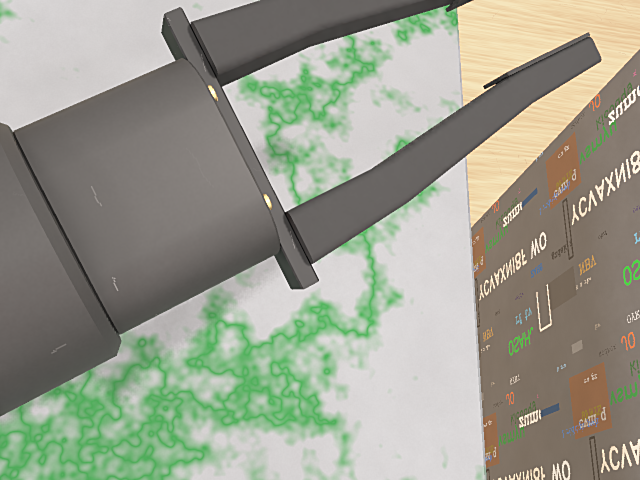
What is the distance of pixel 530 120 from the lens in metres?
1.41

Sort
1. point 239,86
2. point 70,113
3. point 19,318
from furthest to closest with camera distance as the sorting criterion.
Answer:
1. point 239,86
2. point 70,113
3. point 19,318

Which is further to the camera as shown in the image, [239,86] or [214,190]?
[239,86]

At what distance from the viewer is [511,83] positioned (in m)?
0.25

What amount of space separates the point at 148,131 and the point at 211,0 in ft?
0.91

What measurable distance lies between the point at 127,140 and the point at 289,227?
0.05 m

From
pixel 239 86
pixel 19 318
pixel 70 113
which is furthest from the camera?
pixel 239 86

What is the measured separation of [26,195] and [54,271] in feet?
0.06

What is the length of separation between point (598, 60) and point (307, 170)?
0.658ft

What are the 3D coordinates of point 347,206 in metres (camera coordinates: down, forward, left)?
(-0.010, 0.233, -0.008)

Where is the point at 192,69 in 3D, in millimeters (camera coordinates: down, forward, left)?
(-47, 219, 35)

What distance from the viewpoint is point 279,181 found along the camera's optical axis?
0.43 metres

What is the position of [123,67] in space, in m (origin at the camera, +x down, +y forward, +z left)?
(-0.095, 0.434, 0.108)

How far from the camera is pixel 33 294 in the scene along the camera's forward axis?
188mm

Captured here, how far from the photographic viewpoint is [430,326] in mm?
412

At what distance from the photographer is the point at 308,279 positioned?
0.23 meters

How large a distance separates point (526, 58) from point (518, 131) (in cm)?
16.4

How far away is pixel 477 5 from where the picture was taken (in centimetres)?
148.8

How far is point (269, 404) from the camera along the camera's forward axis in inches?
14.91

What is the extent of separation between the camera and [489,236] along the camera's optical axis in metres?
0.86

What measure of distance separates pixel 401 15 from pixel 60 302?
0.14m

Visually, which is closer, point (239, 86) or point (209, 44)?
point (209, 44)

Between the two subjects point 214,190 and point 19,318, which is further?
point 214,190
